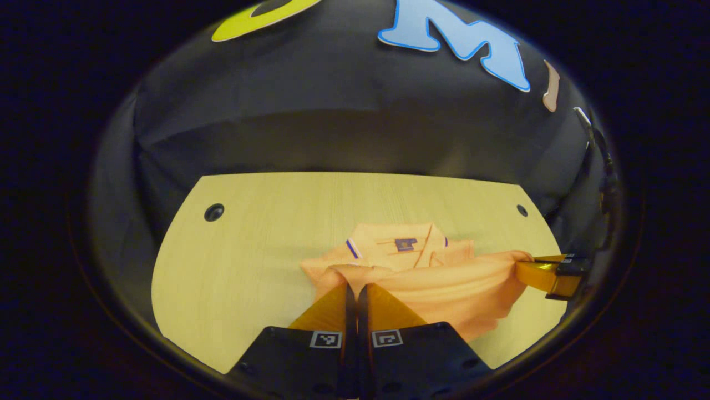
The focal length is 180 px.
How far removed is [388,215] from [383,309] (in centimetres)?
28.8

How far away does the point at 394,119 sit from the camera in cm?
34.1

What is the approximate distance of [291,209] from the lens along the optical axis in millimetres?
364

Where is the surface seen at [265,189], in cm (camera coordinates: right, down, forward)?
(-21.9, -4.0, 40.2)

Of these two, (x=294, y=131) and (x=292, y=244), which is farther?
(x=294, y=131)

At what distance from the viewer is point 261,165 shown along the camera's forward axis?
41.6 cm

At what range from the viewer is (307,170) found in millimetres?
442

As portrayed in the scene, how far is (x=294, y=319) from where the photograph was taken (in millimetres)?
197

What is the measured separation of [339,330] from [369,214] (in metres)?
0.31

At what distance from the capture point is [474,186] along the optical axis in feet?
1.53

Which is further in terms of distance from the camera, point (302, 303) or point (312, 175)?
point (312, 175)

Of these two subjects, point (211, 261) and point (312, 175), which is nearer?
point (211, 261)

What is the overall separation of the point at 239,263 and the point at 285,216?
146mm

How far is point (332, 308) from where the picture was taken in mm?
95

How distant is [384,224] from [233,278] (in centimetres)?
31.0

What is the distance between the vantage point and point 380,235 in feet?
1.06

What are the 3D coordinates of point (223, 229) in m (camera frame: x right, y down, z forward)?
(-0.279, 0.064, 0.300)

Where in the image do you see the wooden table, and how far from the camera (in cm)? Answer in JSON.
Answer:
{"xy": [249, 250], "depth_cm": 27.9}

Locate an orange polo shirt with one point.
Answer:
[421,278]
